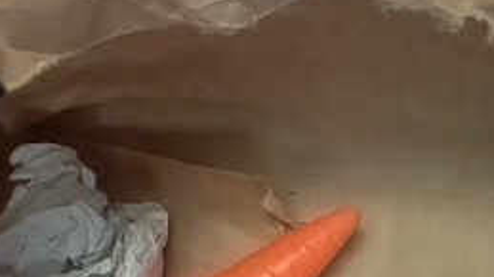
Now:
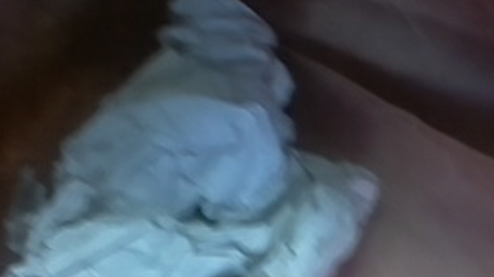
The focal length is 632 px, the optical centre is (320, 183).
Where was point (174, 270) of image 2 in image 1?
out of view
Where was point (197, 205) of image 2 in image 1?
[68, 262]
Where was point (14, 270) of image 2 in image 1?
out of view
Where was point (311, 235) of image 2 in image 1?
[132, 254]
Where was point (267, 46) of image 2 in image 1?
[73, 160]
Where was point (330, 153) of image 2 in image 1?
[139, 197]
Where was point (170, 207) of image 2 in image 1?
[53, 269]
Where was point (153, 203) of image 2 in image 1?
[44, 270]
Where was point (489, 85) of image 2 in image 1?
[215, 122]
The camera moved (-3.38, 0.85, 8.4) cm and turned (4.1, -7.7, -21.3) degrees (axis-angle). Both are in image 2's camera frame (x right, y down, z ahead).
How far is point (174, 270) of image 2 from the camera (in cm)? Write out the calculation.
In image 1: out of view, so can't triangulate
Estimated depth ~ 9.0 cm
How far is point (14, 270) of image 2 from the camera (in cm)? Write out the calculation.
In image 1: out of view, so can't triangulate
Estimated depth ~ 8.5 cm
